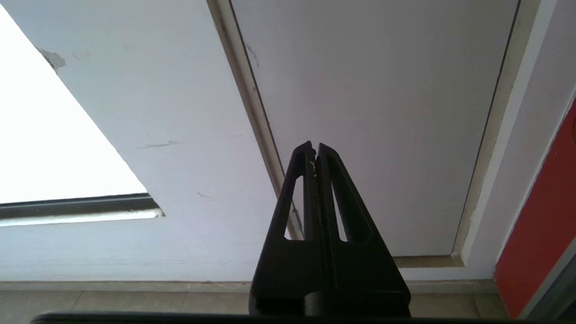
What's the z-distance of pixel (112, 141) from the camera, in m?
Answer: 0.769 m.
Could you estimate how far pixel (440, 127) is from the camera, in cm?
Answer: 68.5 cm.
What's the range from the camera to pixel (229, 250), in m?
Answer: 1.064 m.
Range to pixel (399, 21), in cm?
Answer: 55.0 cm.
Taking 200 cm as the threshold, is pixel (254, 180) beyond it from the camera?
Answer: No.
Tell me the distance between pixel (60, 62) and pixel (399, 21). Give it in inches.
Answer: 28.1 in.
